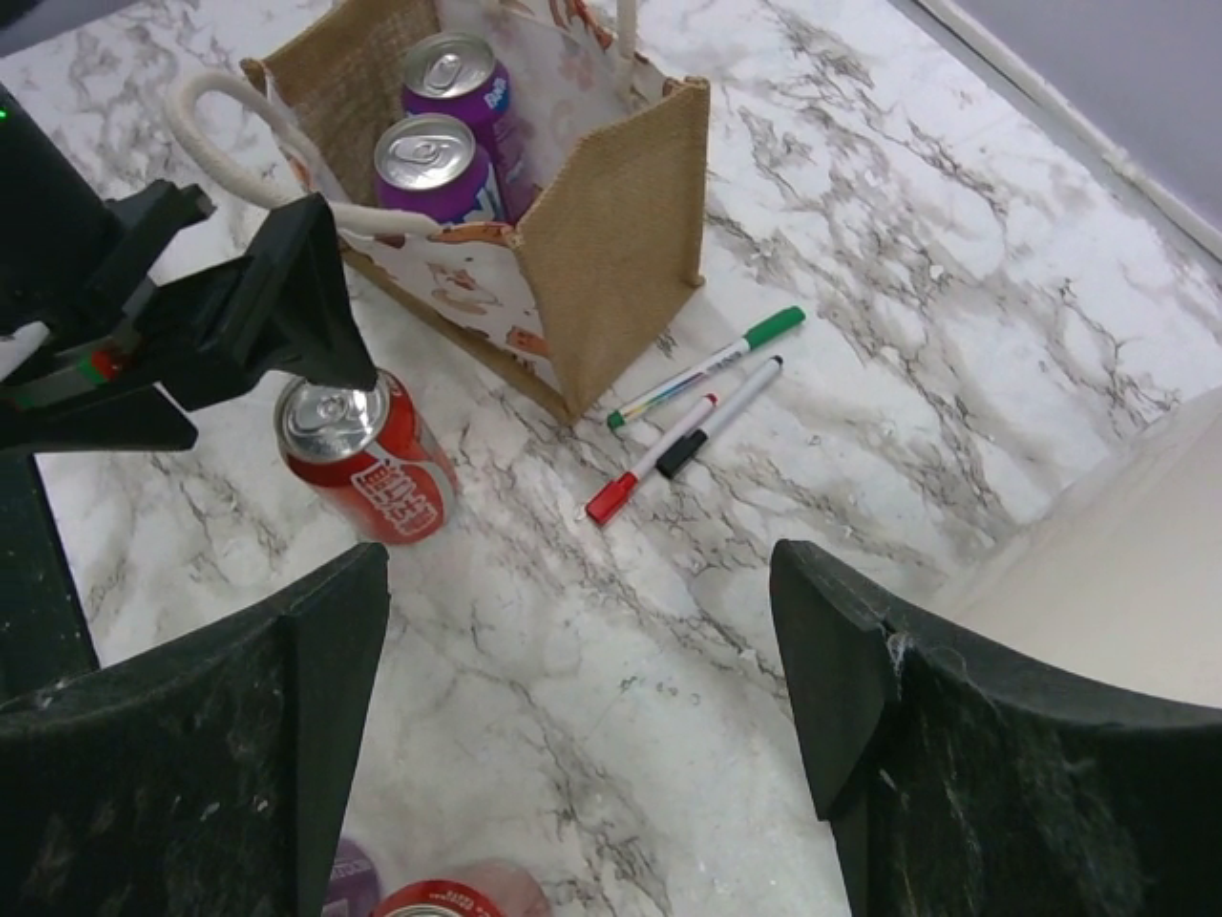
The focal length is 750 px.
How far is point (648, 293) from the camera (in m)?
0.449
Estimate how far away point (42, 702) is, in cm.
7.5
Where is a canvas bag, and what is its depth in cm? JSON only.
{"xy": [558, 297], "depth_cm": 37.7}
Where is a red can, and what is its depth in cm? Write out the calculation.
Pixel: (363, 447)
Endpoints: (313, 488), (423, 420)
Size in the image = √((423 - 313)² + (488 - 420)²) = 129 px
Real size ≈ 6.0 cm
Depth = focal length · real size / size in the image = 750 · 6.0 / 129 = 34.9 cm
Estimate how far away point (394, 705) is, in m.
0.400
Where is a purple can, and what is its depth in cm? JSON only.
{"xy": [455, 77], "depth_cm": 42.1}
